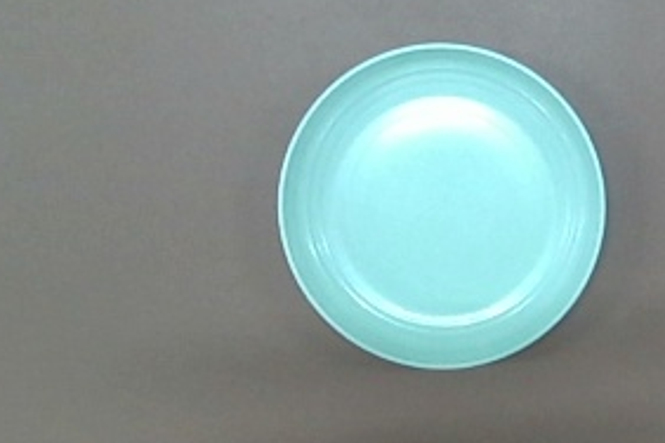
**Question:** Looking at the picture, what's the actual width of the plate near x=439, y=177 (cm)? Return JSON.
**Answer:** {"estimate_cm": 19.8}

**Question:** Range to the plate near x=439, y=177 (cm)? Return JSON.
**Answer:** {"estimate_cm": 57.3}

